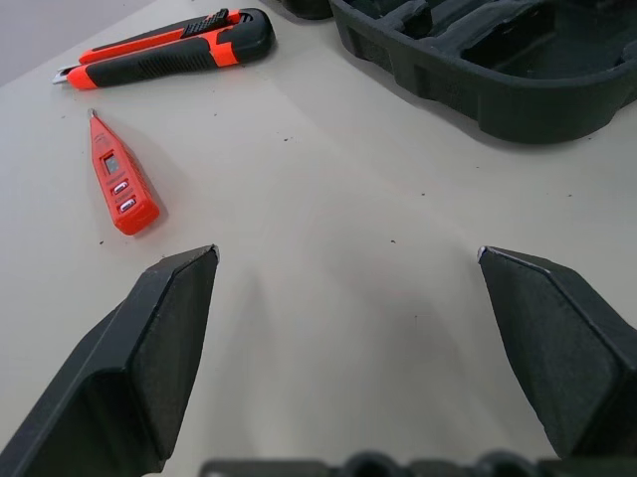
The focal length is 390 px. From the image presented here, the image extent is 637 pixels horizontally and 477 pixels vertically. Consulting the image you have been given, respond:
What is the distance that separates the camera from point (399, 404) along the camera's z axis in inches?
3.95

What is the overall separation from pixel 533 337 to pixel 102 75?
26.5cm

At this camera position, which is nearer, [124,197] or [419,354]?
[419,354]

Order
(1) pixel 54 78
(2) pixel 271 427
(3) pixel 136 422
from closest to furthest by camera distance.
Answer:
1. (3) pixel 136 422
2. (2) pixel 271 427
3. (1) pixel 54 78

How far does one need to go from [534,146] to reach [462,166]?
25mm

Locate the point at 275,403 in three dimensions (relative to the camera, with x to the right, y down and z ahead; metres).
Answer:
(-0.012, 0.045, 0.108)

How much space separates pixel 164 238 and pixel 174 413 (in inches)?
3.82

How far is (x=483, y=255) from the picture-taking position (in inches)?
4.25

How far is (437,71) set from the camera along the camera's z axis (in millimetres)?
138

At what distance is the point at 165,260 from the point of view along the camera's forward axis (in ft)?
0.279

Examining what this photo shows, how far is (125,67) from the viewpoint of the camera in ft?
0.762

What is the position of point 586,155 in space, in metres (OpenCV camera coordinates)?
(0.088, -0.028, 0.130)

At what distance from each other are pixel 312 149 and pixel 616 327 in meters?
0.124

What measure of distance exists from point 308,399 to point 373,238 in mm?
54

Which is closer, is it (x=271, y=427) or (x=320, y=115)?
(x=271, y=427)

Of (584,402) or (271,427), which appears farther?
(271,427)

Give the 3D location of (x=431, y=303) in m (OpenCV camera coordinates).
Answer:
(0.032, 0.018, 0.112)

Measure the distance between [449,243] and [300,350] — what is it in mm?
55

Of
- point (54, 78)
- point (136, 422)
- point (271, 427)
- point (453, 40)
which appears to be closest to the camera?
point (136, 422)

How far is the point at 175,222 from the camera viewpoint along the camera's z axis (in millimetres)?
160

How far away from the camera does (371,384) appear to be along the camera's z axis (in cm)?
10.5

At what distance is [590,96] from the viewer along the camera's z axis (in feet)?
0.385

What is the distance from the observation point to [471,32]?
0.483ft
